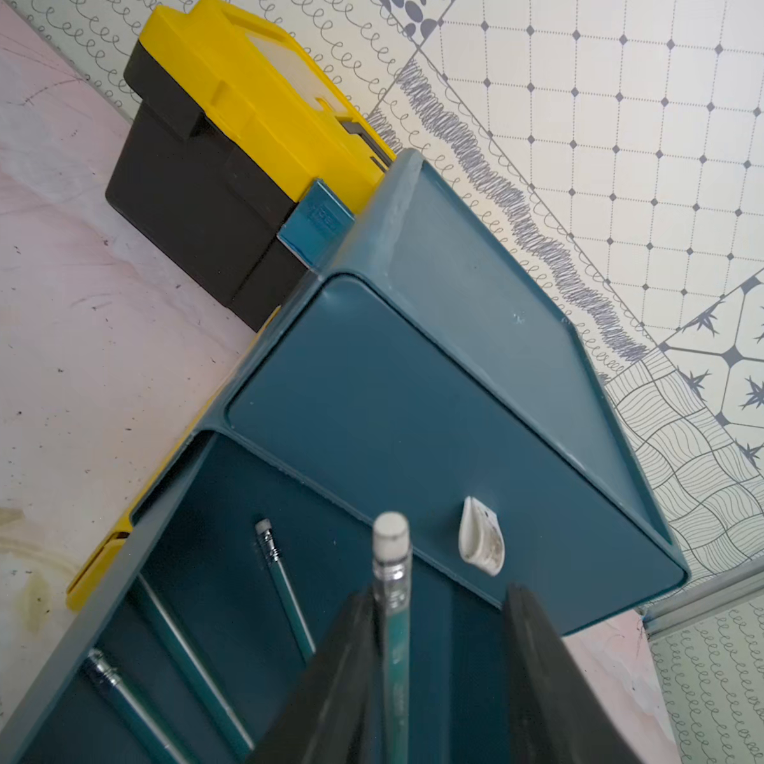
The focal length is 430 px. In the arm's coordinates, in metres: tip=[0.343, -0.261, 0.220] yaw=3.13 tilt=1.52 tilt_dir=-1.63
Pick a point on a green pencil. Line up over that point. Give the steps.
Green pencil: at (393, 635)
Where the gripper would land: below the image
Error right in the image ≈ -0.013 m
Error up in the image ≈ -0.009 m (as if seen from straight overhead; perspective puts the point's pixel above the landing spot)
Image right, in the arm's axes = (cos(yaw), sin(yaw)) = (cos(3.13), sin(3.13)) = (-1.000, 0.012)
Image up, in the arm's axes = (-sin(yaw), cos(yaw)) = (-0.012, -1.000)
Move = error right × image right + error up × image up = -0.013 × (-1.000, 0.012) + (-0.009) × (-0.012, -1.000) = (0.013, 0.009) m
Target = tip + move = (0.343, -0.261) + (0.013, 0.009) = (0.356, -0.252) m
Length of the move = √(0.013² + 0.009²) = 0.016 m
Lined up already (within 0.02 m)? 0.016 < 0.02, so yes
